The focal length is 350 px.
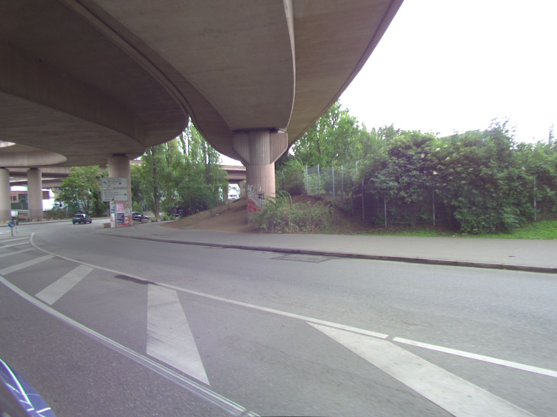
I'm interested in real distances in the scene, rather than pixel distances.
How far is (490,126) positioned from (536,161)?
8.15ft

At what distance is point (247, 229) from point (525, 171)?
1458 centimetres

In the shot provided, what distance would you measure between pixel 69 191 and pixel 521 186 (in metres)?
74.0

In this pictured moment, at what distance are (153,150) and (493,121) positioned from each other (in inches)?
2118

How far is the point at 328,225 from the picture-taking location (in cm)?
1890

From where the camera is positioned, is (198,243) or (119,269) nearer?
(119,269)

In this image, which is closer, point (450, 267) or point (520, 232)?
point (450, 267)

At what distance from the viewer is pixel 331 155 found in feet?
171

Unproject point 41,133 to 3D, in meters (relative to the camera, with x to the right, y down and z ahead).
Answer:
(-14.34, -4.39, 21.55)

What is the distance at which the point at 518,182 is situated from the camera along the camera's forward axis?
12.8 metres

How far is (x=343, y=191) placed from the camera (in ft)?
66.7

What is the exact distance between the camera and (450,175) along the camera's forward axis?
46.0 feet

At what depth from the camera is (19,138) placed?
72.7ft

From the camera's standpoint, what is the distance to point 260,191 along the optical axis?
23.0 m

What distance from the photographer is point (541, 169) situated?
12.9 metres

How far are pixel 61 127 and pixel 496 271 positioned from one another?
2184 cm

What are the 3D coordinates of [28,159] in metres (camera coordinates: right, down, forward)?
(-36.99, -7.08, 52.74)

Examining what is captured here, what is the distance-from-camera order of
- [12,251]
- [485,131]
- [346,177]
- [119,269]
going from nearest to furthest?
[119,269] < [485,131] < [12,251] < [346,177]

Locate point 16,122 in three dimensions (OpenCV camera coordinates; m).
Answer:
(-13.04, -4.21, 17.82)

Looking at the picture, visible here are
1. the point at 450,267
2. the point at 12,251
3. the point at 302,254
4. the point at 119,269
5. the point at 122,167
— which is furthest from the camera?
the point at 122,167

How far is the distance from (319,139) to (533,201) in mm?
42885

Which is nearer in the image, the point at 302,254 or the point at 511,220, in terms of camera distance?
the point at 302,254

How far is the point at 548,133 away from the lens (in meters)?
15.8
